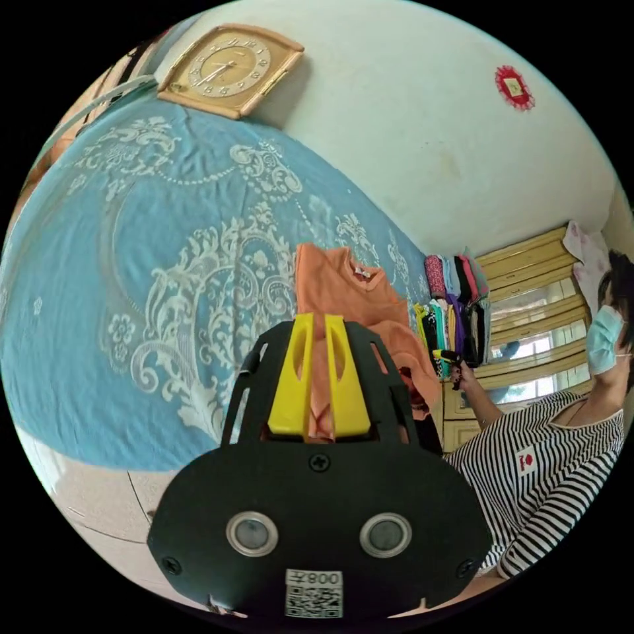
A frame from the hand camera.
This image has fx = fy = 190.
more remote of pixel column 188, row 370 and pixel column 344, row 279 ... pixel column 344, row 279
pixel column 237, row 314 z distance from camera ... 11.8 inches
pixel column 160, row 384 depth ... 7.5 inches
sensor-to-pixel column 220, row 377 distance ... 10.1 inches
range pixel column 281, row 163 to pixel column 188, row 370 ... 24.9 inches
distance from pixel column 411, row 320 to pixel column 220, row 377 ... 32.1 inches
pixel column 411, row 320 depth ... 32.1 inches
